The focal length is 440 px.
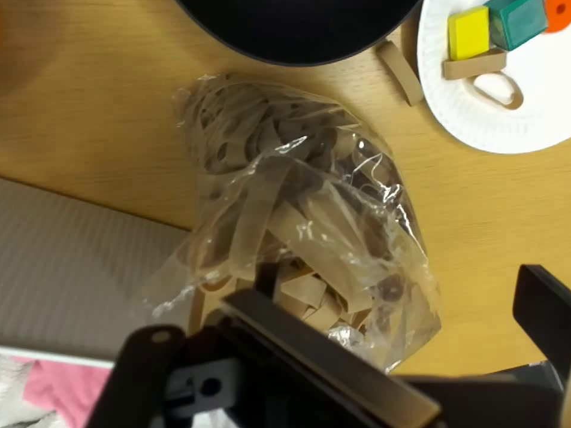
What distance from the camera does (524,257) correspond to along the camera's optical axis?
0.481 meters

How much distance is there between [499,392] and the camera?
0.284ft

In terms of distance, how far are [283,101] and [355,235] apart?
0.409 feet

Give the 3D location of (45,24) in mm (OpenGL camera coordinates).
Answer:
(-152, 120, -292)

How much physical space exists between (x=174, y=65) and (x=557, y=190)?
383 millimetres

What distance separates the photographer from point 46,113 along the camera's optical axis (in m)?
0.323

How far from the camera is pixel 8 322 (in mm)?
243

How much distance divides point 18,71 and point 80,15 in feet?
0.191

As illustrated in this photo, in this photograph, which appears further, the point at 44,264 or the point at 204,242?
the point at 44,264

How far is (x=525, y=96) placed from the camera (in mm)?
359

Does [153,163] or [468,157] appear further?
[468,157]

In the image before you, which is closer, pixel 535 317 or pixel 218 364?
pixel 218 364

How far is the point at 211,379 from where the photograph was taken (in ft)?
0.362

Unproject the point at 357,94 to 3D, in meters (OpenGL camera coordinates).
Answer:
(0.057, 0.094, -0.344)

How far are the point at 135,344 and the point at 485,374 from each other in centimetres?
63.0

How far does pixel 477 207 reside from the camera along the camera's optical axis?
1.405 ft

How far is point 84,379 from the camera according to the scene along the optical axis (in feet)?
1.281

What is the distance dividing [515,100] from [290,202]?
0.908 feet

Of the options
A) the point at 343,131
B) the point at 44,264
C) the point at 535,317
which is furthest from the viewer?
the point at 44,264

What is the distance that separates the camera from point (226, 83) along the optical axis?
1.000 ft

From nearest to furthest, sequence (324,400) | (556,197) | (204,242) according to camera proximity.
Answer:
(324,400)
(204,242)
(556,197)

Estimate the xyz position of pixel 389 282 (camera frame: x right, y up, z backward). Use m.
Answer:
(0.049, -0.032, -0.203)

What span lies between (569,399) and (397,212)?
0.503 feet
